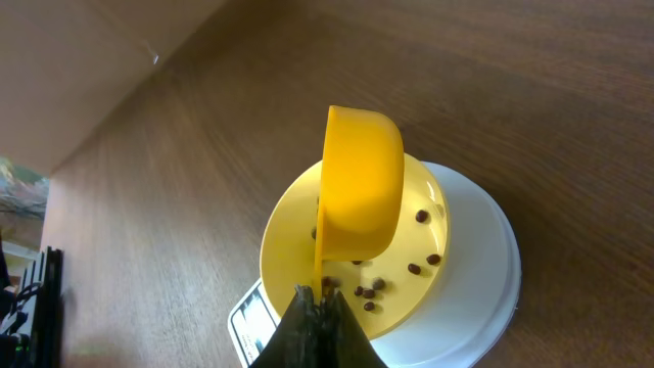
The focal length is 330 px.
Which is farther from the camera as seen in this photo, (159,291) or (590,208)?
(159,291)

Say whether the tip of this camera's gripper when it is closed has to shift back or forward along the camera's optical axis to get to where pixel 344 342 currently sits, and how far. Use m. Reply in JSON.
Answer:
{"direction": "back", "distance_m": 0.032}

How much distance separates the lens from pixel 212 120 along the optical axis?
53.0cm

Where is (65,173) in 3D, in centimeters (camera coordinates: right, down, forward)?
(-59.7, -2.4, 75.9)

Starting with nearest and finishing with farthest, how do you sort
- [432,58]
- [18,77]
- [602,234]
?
1. [602,234]
2. [432,58]
3. [18,77]

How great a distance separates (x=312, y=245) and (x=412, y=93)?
196mm

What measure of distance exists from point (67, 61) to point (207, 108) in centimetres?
42.1

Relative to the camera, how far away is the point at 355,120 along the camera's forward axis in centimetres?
12.7

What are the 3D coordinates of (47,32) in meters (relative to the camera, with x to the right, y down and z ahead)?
(-0.570, -0.311, 0.677)

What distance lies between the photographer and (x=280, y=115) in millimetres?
440

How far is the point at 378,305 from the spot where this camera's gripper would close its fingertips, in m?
0.12

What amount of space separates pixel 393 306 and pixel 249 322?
0.439 feet

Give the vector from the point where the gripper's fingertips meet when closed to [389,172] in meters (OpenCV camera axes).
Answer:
(0.024, -0.039, 0.024)

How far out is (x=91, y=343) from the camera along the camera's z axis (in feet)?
1.30

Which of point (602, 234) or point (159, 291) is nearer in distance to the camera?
point (602, 234)

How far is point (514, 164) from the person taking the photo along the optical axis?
0.25 meters

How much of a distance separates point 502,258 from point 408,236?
0.182 ft

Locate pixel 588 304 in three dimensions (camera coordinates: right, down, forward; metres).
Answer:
(0.151, 0.069, 0.187)

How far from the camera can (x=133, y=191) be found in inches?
21.30

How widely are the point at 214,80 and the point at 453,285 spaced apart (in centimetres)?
56.0

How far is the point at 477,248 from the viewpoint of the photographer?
0.19m

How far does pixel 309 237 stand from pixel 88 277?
1.361 ft

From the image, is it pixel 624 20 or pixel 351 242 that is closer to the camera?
pixel 351 242

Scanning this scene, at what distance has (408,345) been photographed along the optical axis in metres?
0.19

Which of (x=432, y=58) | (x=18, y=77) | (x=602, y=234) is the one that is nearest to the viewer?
(x=602, y=234)

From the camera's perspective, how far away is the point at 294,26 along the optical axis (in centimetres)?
55.6

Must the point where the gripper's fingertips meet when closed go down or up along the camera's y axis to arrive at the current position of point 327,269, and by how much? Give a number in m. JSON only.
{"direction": "down", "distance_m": 0.025}
